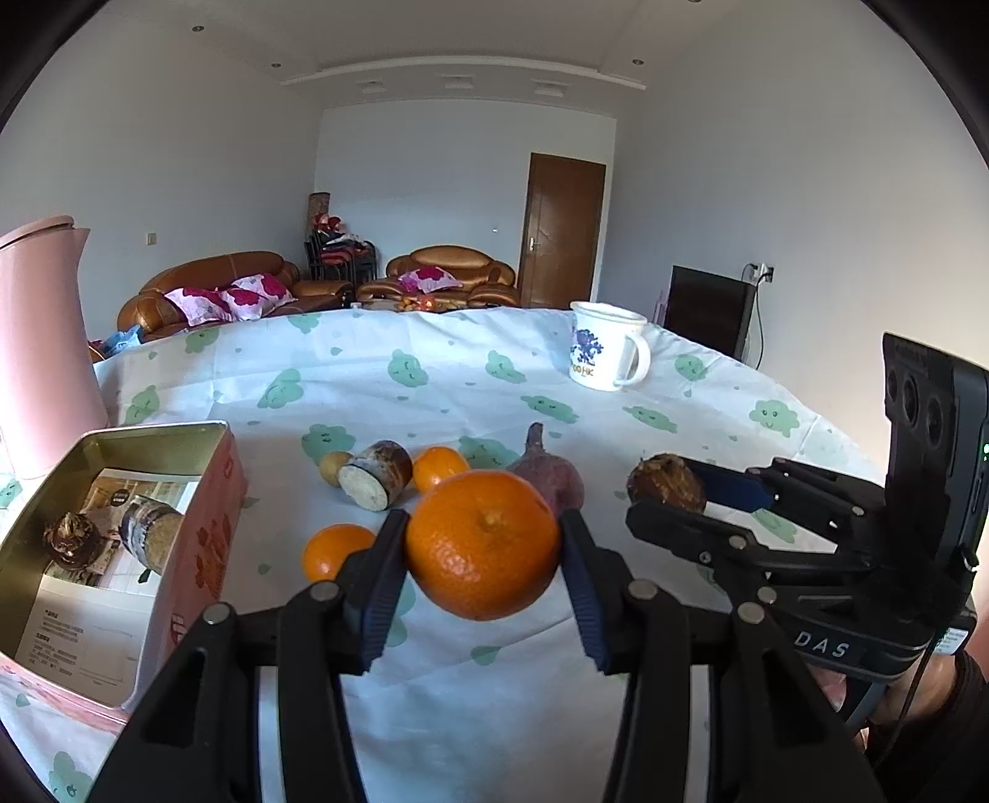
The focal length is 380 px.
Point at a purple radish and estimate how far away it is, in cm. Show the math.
Pixel: (551, 475)
Endpoints: (525, 447), (583, 502)
Span in pixels = √((583 − 525)² + (502 − 447)²) = 80 px
True span ≈ 4.6 cm
Depth = focal length × true span ÷ span in pixels = 380 × 4.6 ÷ 80 = 21.8 cm
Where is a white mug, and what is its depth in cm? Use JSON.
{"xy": [606, 346], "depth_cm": 42.4}
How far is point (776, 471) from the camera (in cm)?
14.6
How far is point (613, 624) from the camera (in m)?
0.068
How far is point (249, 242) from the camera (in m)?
2.813
